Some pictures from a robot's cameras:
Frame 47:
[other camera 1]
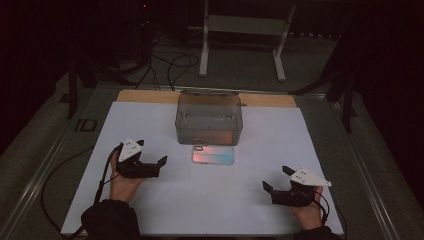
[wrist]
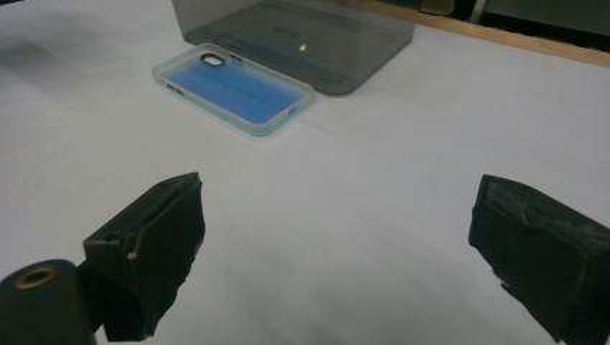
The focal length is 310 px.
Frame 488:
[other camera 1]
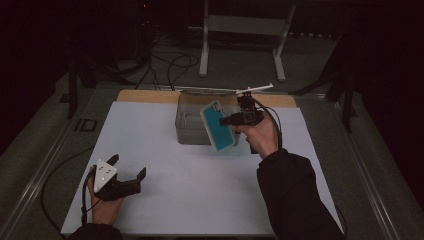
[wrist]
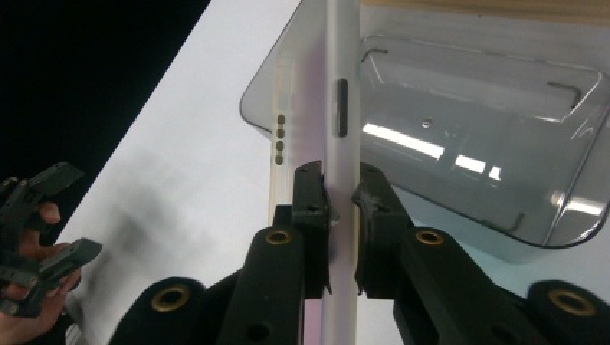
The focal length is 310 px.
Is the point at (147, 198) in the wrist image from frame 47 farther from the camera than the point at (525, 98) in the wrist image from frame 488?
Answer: no
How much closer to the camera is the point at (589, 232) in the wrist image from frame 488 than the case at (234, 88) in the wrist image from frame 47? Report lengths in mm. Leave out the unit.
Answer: 76
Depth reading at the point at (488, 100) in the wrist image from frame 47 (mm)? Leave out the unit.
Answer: 271
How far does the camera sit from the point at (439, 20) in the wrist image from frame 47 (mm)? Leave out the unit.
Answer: 412
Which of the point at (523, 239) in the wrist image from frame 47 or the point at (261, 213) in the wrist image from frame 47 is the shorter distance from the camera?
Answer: point at (523, 239) in the wrist image from frame 47
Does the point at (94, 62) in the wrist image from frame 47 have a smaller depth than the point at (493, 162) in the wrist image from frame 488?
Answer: no
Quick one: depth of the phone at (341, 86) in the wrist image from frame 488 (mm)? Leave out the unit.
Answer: 88
